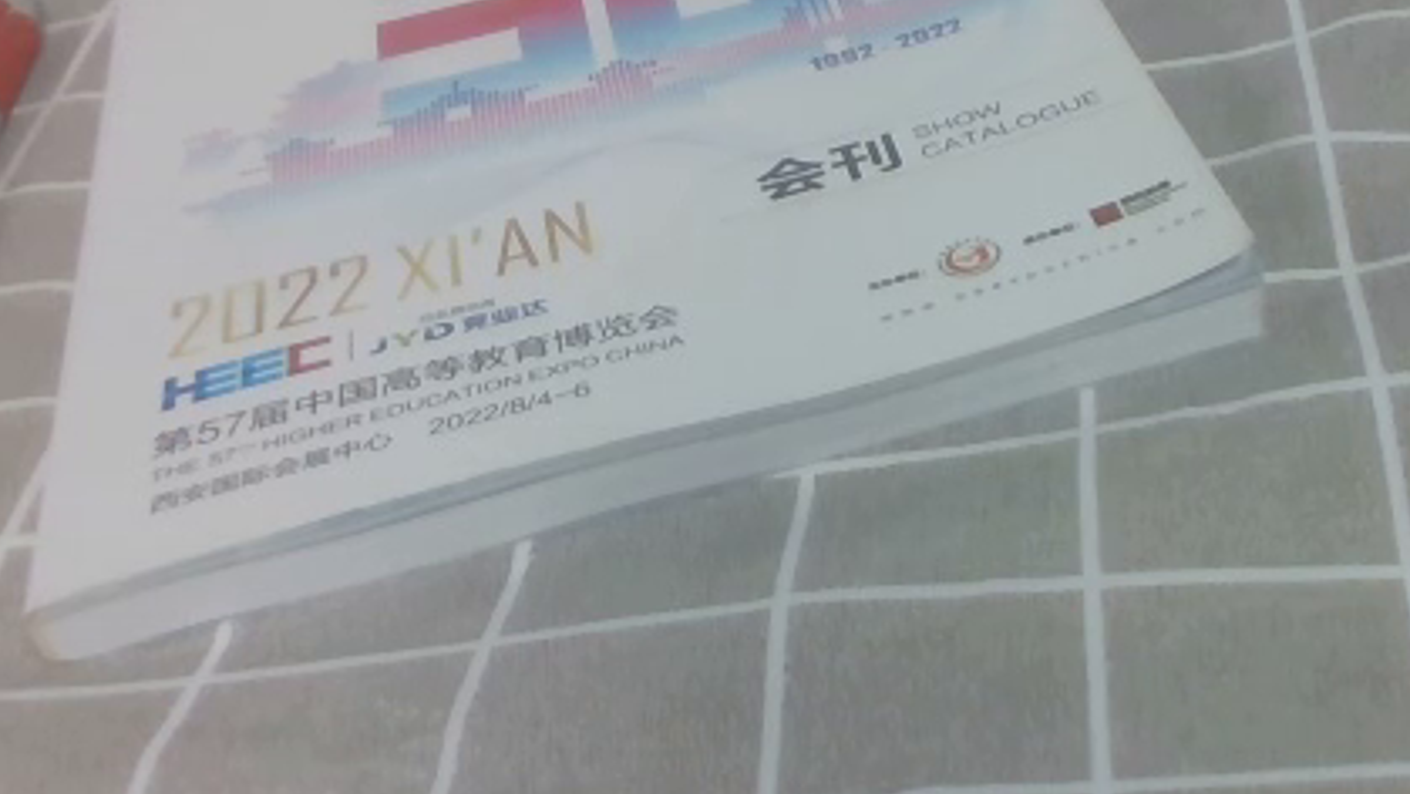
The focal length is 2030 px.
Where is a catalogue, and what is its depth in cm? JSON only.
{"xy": [597, 116], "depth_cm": 39.5}
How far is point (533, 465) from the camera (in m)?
0.329
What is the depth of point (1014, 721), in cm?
28.5
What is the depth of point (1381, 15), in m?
0.400
